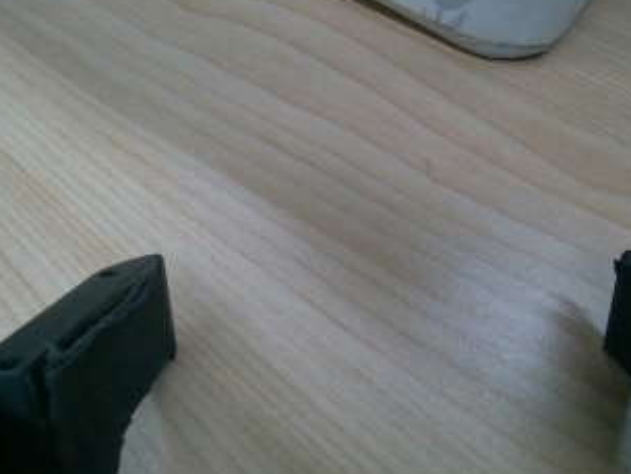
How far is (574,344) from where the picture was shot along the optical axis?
0.093 metres

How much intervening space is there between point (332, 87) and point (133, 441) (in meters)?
0.100

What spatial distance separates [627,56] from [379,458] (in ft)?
0.443

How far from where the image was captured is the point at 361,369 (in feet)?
0.309

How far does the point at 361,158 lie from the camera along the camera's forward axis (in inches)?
4.65

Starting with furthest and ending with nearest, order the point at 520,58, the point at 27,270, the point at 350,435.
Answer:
the point at 520,58, the point at 27,270, the point at 350,435

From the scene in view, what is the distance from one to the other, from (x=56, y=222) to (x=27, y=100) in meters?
0.044

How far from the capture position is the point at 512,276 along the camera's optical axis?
3.98 inches

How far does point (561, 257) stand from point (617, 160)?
3.5 cm

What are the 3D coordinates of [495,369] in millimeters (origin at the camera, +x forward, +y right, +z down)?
(92, 38, 28)

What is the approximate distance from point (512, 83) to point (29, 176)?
0.134m

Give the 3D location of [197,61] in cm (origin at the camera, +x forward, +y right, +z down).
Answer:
(13.8, -3.5, -5.3)

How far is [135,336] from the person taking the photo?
0.236 feet

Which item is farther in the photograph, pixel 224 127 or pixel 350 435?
pixel 224 127

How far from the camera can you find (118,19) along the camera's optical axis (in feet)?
0.487

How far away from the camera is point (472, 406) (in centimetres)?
8.9

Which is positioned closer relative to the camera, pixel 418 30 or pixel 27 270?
pixel 27 270

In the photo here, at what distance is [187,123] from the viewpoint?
0.127 metres

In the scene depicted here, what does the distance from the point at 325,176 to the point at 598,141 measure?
0.075m

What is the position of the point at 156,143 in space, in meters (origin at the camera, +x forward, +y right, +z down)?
(0.124, -0.042, -0.025)

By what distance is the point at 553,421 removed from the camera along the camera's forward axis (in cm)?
8.7

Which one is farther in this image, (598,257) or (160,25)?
(160,25)

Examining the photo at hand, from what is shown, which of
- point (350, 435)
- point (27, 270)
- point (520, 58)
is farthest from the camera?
point (520, 58)
